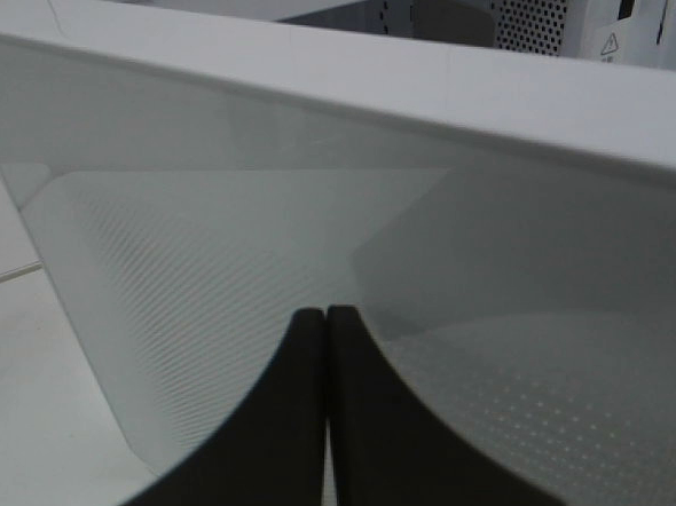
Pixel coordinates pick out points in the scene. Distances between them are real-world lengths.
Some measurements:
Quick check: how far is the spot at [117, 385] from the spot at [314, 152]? They're about 0.21 meters apart.
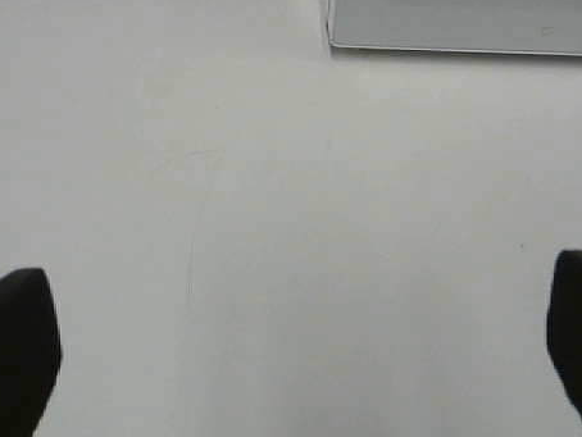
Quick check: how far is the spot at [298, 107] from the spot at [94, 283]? They're about 0.20 meters apart.
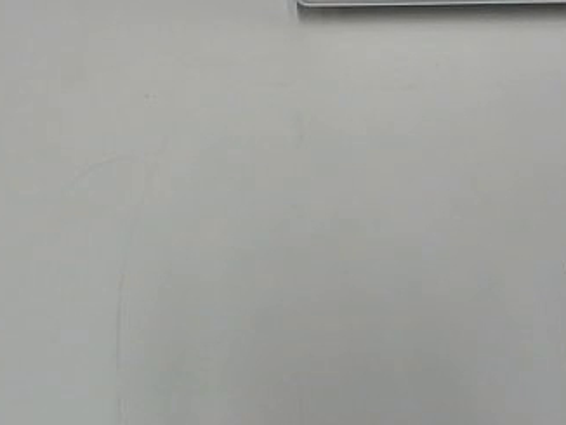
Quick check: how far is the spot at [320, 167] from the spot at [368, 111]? They're about 0.05 meters apart.
